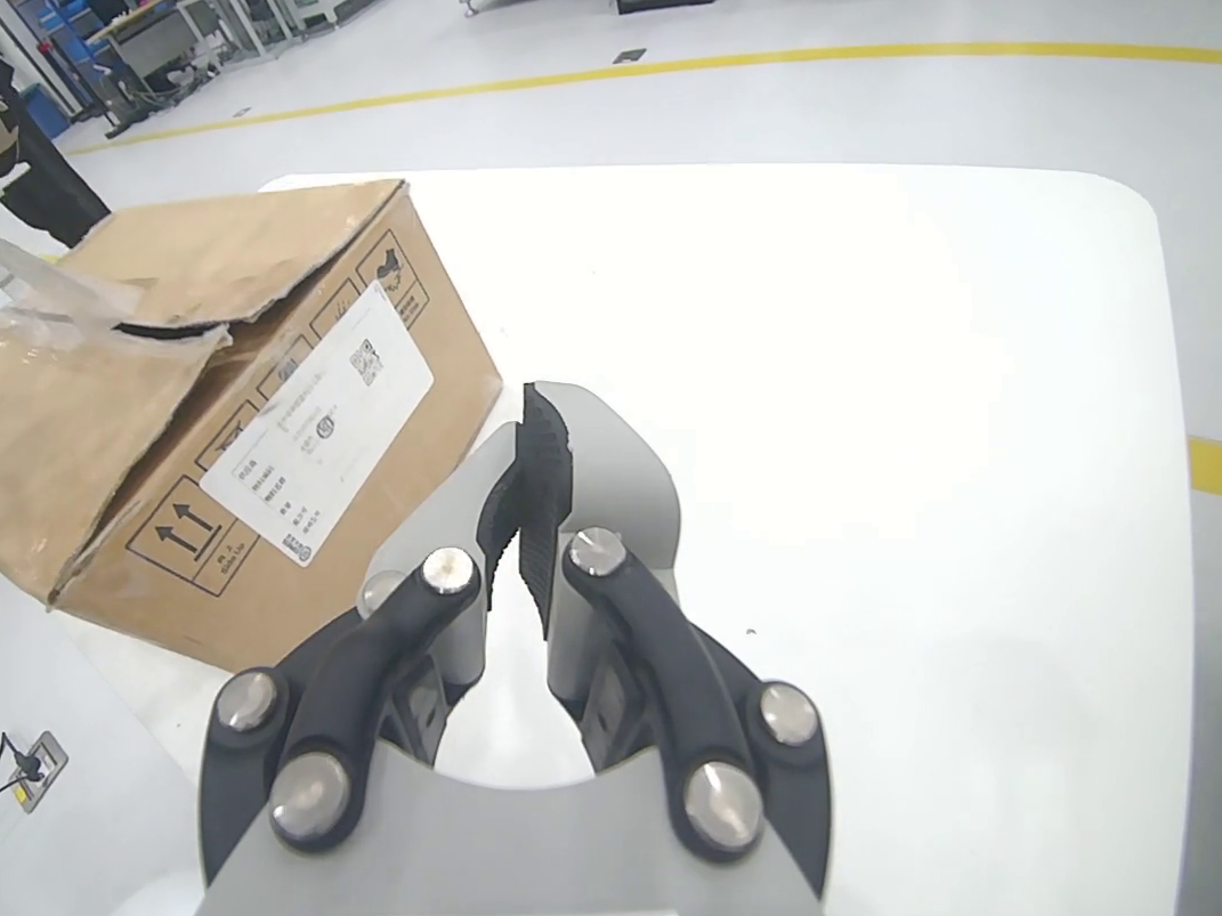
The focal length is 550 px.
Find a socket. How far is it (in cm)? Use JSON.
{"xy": [50, 754], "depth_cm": 102.3}
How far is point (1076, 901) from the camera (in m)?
0.164
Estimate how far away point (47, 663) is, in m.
1.167
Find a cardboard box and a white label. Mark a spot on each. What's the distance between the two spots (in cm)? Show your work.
Cardboard box: at (126, 473), depth ≈ 18.9 cm
White label: at (304, 458), depth ≈ 24.5 cm
Difference across the image ≈ 4.1 cm
Depth difference = 24.5 - 18.9 = 5.6 cm
Distance = sqrt(difference across the image^2 + depth difference^2) = sqrt(4.1^2 + 5.6^2) = 6.9 cm
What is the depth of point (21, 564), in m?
0.182
